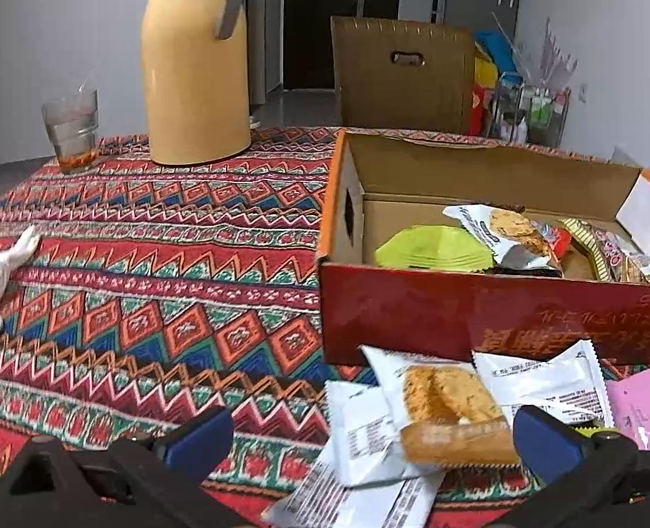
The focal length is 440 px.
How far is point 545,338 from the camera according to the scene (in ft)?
0.74

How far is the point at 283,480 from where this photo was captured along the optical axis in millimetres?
187

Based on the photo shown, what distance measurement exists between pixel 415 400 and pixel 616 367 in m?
0.16

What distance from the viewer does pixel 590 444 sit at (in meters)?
0.09

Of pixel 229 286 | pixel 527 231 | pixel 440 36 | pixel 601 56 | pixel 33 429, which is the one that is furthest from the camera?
pixel 601 56

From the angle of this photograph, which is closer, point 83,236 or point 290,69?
point 83,236

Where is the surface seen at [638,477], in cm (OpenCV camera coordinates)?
(6.9, 4.7, 7.1)

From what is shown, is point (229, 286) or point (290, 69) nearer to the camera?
point (229, 286)

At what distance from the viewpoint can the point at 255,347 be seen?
26.1 cm

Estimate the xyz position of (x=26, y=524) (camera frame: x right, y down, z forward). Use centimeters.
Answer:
(-5.0, 4.0, 5.0)

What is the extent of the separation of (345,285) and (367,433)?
0.07 metres

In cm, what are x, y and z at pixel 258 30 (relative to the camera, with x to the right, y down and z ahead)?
(-65.8, -214.8, 361.5)

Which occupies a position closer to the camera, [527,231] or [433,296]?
[433,296]

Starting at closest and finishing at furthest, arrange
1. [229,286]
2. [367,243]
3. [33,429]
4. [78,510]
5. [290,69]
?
1. [78,510]
2. [33,429]
3. [229,286]
4. [367,243]
5. [290,69]

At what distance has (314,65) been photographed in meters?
4.43

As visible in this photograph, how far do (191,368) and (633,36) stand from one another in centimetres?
173.7

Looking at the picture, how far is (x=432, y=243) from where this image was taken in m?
0.22

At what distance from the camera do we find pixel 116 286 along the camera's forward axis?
315mm

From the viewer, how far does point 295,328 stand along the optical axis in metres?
0.28

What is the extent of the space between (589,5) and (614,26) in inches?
11.16

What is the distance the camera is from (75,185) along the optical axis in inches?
19.86

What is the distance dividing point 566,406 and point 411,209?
257 mm

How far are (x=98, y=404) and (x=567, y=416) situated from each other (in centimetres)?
25.6
